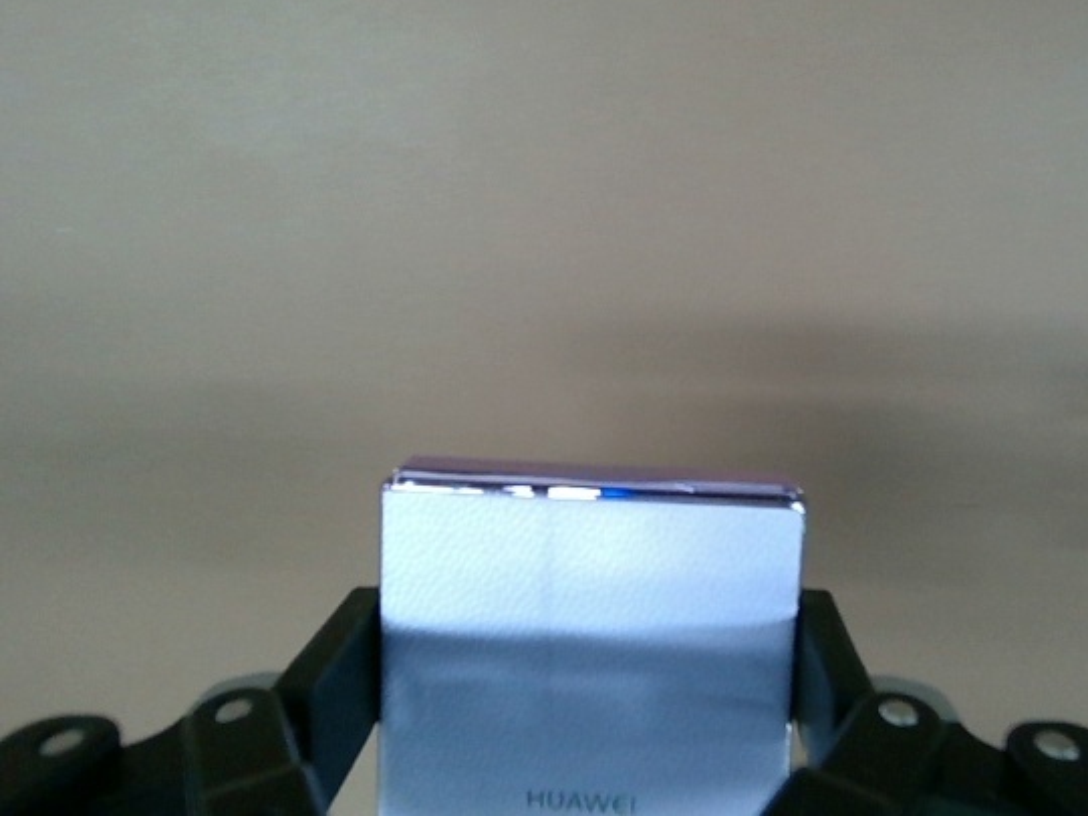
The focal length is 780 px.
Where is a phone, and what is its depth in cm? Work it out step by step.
Position in the image: (589, 623)
Edges: (384, 636), (793, 639)
Size in the image = sqrt((793 - 384)^2 + (639 - 636)^2) = 409 px
Real size ≈ 7.3 cm
Distance = focal length * real size / size in the image = 780 * 7.3 / 409 = 13.9 cm
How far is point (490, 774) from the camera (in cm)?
14.0
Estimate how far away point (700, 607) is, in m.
0.139
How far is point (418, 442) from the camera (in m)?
0.397
